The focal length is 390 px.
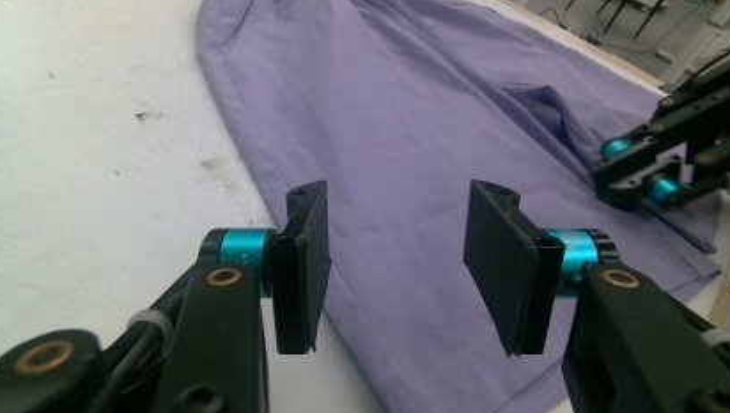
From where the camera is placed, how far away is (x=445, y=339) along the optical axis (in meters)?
0.155

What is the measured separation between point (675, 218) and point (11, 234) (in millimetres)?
351

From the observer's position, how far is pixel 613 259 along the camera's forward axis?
8.0 centimetres

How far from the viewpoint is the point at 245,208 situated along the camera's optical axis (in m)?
0.176

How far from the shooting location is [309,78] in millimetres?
267

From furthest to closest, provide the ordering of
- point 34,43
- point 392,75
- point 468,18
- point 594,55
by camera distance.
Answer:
point 594,55 → point 468,18 → point 392,75 → point 34,43

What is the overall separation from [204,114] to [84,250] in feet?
0.327

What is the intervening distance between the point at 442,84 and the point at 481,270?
23.7 cm

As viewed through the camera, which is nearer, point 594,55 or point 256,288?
point 256,288

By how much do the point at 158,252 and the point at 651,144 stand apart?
0.268m

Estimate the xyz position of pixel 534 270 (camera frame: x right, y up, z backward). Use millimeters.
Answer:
(34, -13, -77)

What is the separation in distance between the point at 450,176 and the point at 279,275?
0.169 m

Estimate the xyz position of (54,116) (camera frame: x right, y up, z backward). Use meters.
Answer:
(-0.153, 0.045, -0.188)

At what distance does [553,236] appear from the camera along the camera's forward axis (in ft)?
0.273

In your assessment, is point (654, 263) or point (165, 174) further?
point (654, 263)

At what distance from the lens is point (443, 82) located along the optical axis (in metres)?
0.312

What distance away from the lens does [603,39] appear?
2.758 metres

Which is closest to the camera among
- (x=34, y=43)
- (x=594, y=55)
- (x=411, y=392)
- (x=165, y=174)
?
(x=411, y=392)

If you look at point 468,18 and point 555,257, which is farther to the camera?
point 468,18

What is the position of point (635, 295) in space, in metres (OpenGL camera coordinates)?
(0.047, -0.015, -0.066)

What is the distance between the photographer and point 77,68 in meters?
0.217

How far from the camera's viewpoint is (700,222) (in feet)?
0.843

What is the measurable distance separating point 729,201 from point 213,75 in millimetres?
381
